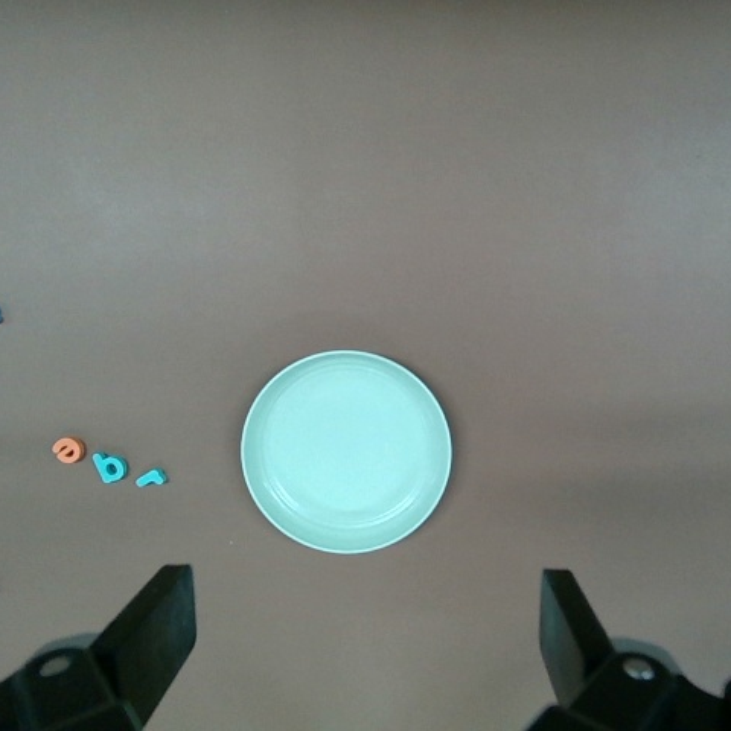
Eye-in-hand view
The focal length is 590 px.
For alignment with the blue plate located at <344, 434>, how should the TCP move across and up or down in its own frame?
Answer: 5 cm to the left / 5 cm down
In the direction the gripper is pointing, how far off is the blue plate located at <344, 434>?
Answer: 41 cm
